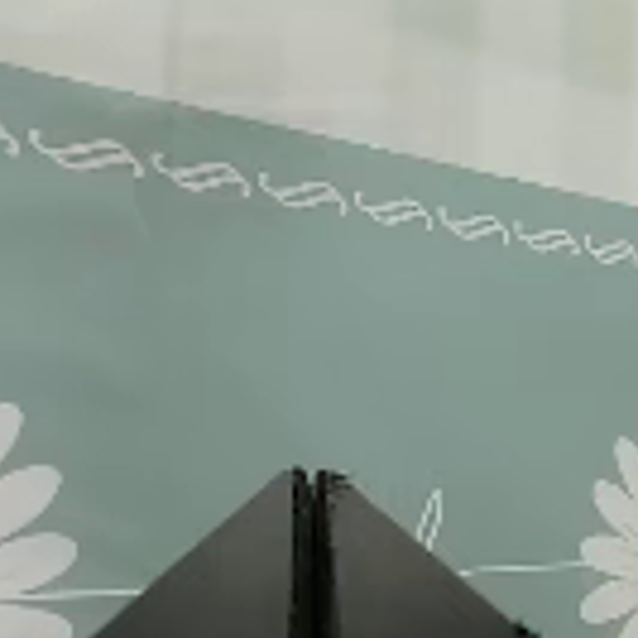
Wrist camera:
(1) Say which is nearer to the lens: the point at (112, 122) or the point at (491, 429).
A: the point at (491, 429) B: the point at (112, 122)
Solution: B
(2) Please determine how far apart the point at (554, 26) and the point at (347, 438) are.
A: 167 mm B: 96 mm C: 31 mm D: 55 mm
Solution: A
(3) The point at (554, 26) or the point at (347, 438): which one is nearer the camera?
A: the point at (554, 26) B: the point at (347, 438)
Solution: B
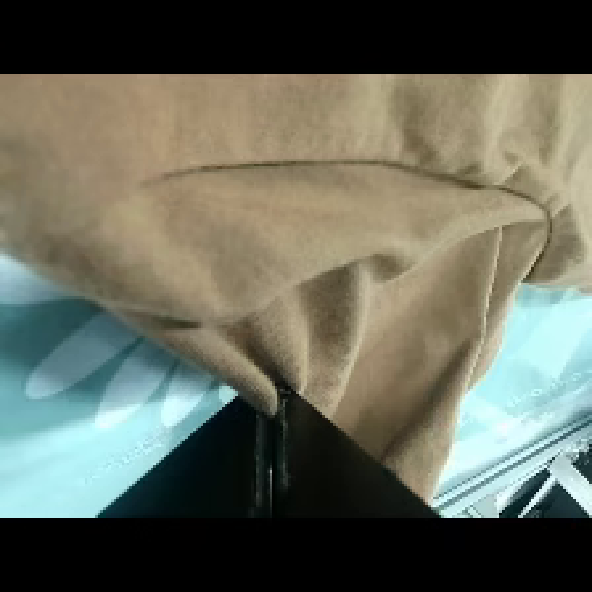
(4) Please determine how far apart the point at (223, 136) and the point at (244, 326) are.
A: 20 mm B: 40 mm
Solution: B
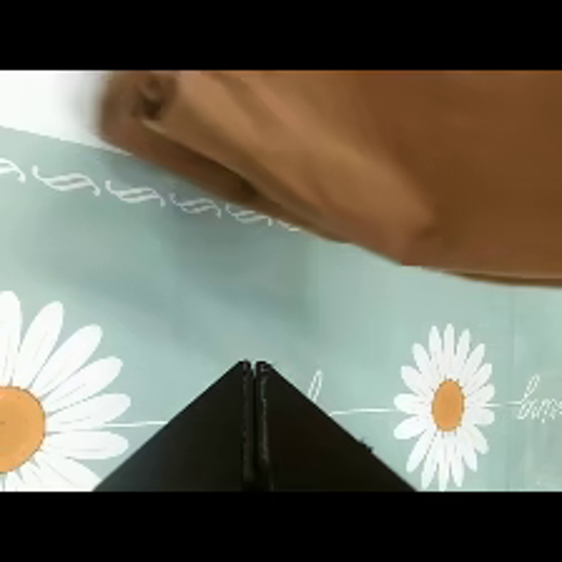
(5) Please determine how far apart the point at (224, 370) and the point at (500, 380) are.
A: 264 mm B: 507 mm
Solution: A
